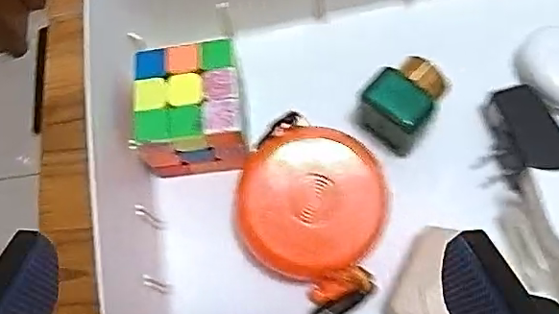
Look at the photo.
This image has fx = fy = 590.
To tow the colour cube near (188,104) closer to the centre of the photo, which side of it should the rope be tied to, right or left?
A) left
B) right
B

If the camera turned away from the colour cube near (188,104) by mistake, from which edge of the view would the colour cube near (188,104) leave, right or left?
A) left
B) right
A

